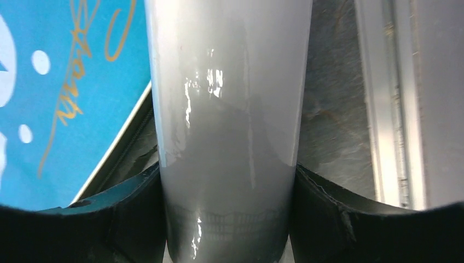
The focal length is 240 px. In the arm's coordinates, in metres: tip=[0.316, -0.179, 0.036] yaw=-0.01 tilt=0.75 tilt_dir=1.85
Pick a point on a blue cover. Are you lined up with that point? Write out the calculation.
Blue cover: at (74, 65)
Spot straight below the gripper: (228, 158)
Gap right in the picture ≈ -0.111 m
Gap up in the picture ≈ 0.060 m
Picture right, in the arm's axes = (cos(yaw), sin(yaw)) = (cos(-0.01), sin(-0.01)) = (1.000, -0.010)
Picture up, in the arm's axes = (-sin(yaw), cos(yaw)) = (0.010, 1.000)
Move = gap right × picture right + gap up × picture up = -0.111 × (1.000, -0.010) + 0.060 × (0.010, 1.000) = (-0.110, 0.061) m
New position = tip + move = (0.316, -0.179) + (-0.110, 0.061) = (0.206, -0.118) m
Length of the move = √((-0.110)² + 0.061²) = 0.126 m
Lined up (within 0.02 m)? 0.126 ≥ 0.02, so no
